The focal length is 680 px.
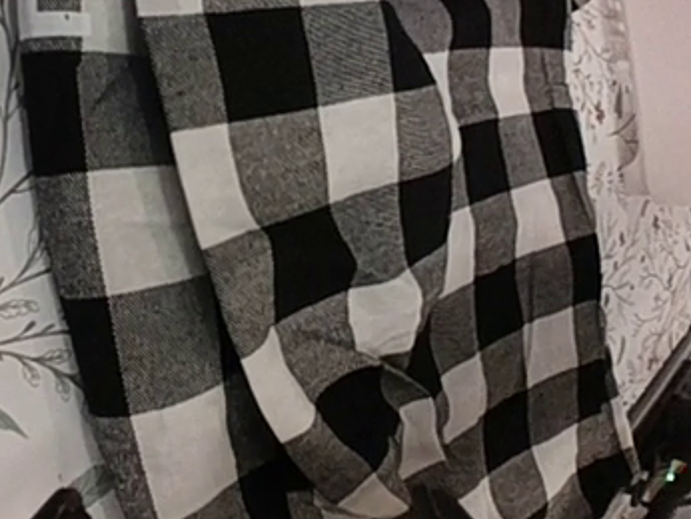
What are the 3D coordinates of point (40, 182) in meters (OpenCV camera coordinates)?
(-0.086, -0.021, 0.178)

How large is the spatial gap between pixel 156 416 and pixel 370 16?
0.159m

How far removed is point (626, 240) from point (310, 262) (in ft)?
1.262

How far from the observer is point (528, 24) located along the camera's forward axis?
15.05 inches

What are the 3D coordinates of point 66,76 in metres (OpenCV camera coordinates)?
(-0.078, -0.051, 0.174)

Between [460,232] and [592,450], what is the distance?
199mm

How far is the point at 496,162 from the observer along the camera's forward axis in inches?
14.06

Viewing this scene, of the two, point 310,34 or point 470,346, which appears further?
point 470,346

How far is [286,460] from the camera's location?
24.6 centimetres

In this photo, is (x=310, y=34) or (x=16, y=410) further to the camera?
(x=310, y=34)

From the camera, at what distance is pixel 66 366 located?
0.195 metres

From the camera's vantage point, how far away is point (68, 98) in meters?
0.175

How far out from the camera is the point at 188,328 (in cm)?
20.4

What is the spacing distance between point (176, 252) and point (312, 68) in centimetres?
7.9

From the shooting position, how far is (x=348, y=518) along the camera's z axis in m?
0.257

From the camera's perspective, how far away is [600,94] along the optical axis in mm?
493

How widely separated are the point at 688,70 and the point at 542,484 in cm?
31.4

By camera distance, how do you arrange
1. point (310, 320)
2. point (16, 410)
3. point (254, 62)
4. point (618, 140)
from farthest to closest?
point (618, 140), point (310, 320), point (254, 62), point (16, 410)

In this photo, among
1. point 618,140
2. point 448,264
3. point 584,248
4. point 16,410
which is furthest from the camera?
point 618,140

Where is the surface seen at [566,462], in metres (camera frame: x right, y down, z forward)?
(0.141, 0.130, 0.409)

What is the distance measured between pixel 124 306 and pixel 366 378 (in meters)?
0.107

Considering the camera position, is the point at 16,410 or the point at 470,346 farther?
the point at 470,346

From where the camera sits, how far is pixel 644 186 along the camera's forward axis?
20.48 inches
